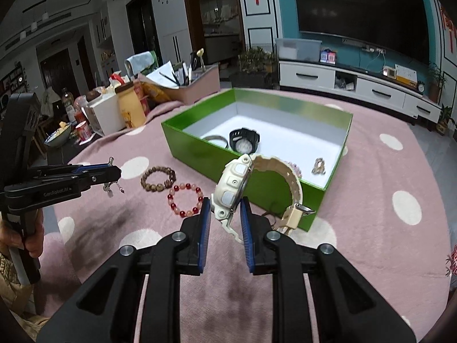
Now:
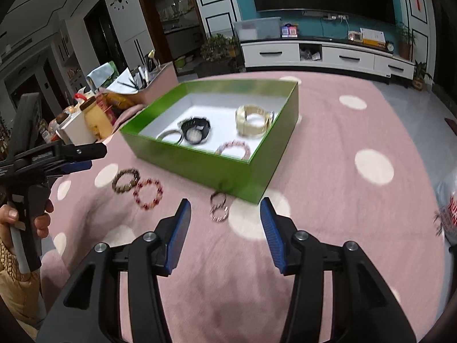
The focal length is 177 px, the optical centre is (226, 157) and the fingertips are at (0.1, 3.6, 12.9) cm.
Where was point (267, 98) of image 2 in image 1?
[317, 123]
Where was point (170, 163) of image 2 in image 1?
[214, 171]
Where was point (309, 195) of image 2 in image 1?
[354, 228]
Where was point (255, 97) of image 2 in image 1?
[304, 120]
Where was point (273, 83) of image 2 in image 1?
[325, 109]
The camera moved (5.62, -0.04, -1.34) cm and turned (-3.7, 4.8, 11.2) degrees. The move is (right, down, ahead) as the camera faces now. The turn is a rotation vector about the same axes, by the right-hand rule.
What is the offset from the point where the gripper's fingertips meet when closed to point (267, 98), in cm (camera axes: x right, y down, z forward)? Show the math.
In image 1: (317, 123)
Lens distortion: too large to triangulate
Depth ≈ 32.1 cm
Right of the camera ≈ 7.9 cm
Down from the camera ≈ -11.4 cm
Offset = (right, down, depth) − fingertips = (7.9, -11.4, 32.1) − (0.1, 3.6, 12.9) = (7.8, -15.0, 19.2) cm
Would the fingertips close on that exact spot? no
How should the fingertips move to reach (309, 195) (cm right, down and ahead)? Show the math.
In image 1: (354, 228)
Lens distortion: too large to triangulate
Depth ≈ 19.6 cm
Right of the camera ≈ 10.2 cm
Down from the camera ≈ 4.7 cm
Offset = (right, down, depth) − fingertips = (10.2, 4.7, 19.6) − (0.1, 3.6, 12.9) = (10.1, 1.1, 6.7) cm
Would the fingertips close on that exact spot? no
